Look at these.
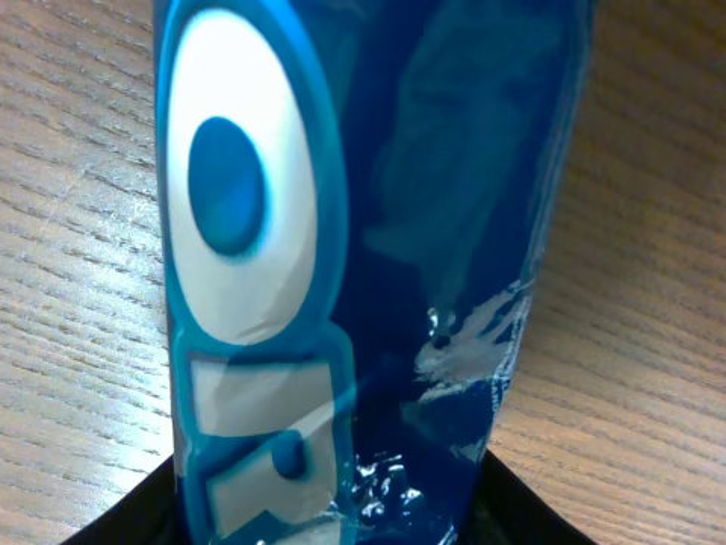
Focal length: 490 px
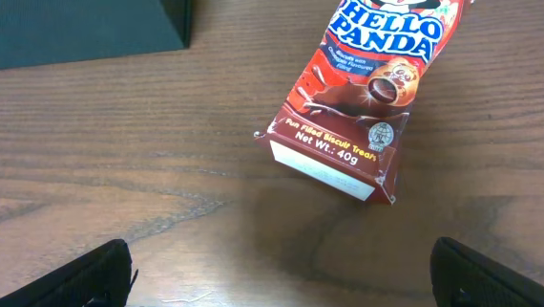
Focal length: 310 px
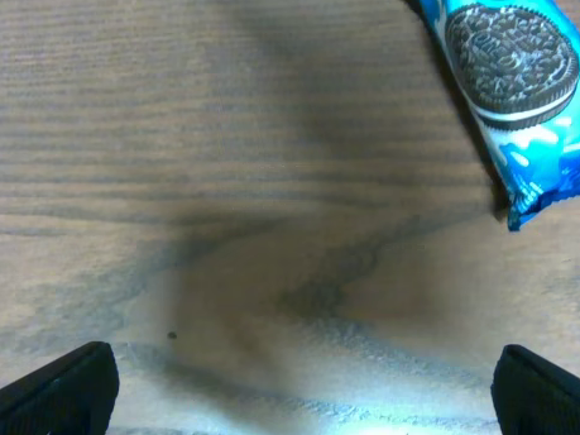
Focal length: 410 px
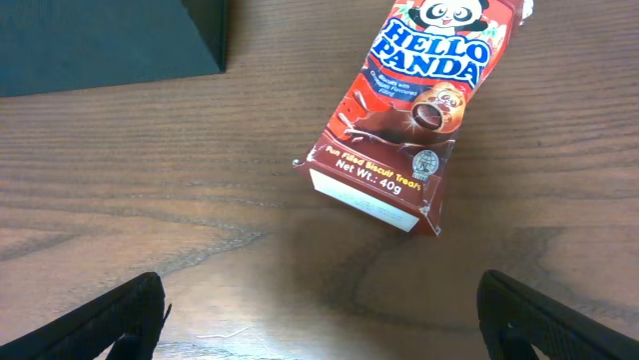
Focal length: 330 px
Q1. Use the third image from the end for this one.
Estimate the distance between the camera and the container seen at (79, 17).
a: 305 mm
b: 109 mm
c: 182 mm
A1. c

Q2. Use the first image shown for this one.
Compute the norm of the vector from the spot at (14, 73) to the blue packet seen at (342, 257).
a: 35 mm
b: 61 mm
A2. b

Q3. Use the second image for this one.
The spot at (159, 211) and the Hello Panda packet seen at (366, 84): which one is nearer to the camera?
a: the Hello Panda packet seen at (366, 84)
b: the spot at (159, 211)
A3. a

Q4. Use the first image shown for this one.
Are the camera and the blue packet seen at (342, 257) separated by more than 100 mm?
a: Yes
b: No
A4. b

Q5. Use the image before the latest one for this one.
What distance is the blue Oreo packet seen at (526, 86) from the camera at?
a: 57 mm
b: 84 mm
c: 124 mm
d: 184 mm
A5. c

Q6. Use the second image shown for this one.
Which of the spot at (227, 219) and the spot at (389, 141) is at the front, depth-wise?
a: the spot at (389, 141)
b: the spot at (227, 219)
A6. a

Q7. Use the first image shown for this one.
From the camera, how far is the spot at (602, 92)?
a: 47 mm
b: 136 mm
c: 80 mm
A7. c

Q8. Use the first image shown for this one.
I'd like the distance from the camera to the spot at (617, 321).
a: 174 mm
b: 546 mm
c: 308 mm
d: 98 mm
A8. d

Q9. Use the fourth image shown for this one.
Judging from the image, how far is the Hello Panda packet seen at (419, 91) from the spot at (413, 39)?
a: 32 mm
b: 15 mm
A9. a

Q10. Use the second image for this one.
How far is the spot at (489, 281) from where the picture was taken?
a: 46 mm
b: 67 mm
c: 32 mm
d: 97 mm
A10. b

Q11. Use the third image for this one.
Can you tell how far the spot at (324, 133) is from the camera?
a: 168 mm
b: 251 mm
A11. a

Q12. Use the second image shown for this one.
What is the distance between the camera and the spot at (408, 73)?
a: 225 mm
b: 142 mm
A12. b

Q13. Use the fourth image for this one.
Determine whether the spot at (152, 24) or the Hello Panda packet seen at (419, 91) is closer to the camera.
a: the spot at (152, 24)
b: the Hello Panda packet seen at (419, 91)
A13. b

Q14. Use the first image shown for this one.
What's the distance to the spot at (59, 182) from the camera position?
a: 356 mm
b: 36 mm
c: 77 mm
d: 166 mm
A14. c

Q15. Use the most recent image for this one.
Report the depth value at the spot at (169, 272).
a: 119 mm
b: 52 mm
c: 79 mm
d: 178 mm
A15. d

